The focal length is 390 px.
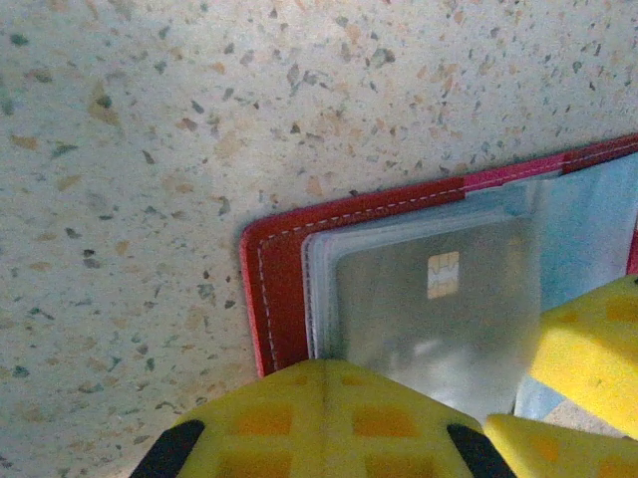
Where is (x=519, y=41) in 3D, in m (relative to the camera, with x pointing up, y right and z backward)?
(0.050, 0.051, -0.097)

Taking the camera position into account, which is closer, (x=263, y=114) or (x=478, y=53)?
(x=263, y=114)

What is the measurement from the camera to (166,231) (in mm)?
70

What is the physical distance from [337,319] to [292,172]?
0.111ft

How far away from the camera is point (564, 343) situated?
4.12 inches

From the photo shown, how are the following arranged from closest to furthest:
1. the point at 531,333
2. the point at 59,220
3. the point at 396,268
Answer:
the point at 59,220
the point at 396,268
the point at 531,333

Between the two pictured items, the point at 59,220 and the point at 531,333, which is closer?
the point at 59,220

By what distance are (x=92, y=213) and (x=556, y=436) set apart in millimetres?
97

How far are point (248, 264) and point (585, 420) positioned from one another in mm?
242

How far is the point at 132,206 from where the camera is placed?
6.6 cm

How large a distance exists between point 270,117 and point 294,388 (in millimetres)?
52

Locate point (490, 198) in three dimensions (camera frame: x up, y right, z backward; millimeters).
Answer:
(11, 46, -103)

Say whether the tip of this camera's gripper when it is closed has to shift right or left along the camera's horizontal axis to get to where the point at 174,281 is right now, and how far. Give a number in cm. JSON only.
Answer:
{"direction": "left", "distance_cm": 2.9}

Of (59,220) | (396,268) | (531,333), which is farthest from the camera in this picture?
(531,333)

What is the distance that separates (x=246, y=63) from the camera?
0.220 feet

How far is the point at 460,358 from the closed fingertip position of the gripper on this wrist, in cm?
4.2

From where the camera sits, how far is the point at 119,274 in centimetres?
6.8

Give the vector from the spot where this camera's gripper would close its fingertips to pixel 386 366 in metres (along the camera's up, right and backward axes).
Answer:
(0.002, 0.016, -0.004)

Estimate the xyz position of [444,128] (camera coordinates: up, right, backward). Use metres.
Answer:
(0.027, 0.031, -0.095)

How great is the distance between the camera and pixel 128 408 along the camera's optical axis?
78mm

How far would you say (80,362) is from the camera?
0.07 metres

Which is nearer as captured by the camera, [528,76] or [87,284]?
[87,284]

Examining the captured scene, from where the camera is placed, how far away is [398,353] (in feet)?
0.32

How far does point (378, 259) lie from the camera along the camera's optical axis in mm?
87

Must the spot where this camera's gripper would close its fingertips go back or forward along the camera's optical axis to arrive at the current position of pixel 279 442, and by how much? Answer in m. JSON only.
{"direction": "back", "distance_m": 0.035}

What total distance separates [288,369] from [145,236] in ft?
0.13

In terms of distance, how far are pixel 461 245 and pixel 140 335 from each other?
0.248 ft
